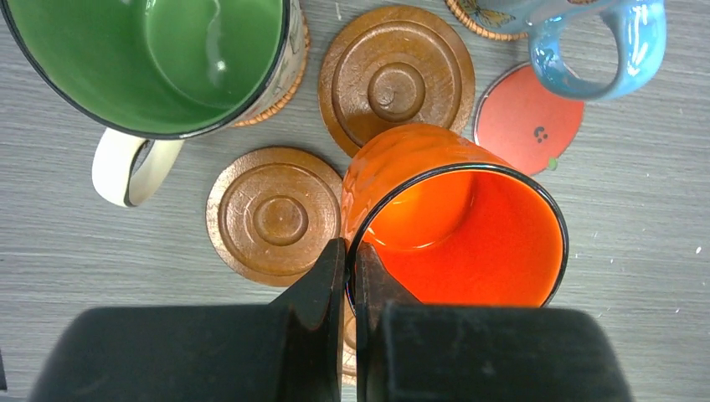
Q: How far does point x=86, y=146 lie from the point of view of this shot?
1: 38.4 in 2: 9.9 in 3: 19.5 in
A: 2
Q: Work out how much farther point x=640, y=296 lies from the camera than point x=441, y=245 does.
1: 2.2 in 2: 1.0 in 3: 10.4 in 4: 4.7 in
A: 4
Q: How far back from the lens is point x=595, y=208?
1: 45.6 in 2: 23.1 in 3: 11.7 in
A: 3
Q: Along the camera's optical axis, how much farther is point x=435, y=195 than point x=544, y=342?
1: 6.6 in 2: 2.3 in 3: 3.9 in 4: 11.1 in
A: 1
Q: Let me check the distance from point x=440, y=185 to point x=441, y=245.
1: 2.0 in 2: 1.0 in 3: 1.4 in
A: 3
Q: Where along the depth axis is point x=440, y=185, counting from the camera?
1: 7.8 in 2: 3.7 in 3: 1.8 in
A: 1
Q: I'd like to know the distance between point x=640, y=296 and point x=435, y=195.
1: 26.6 in 2: 16.8 in 3: 10.6 in
A: 3
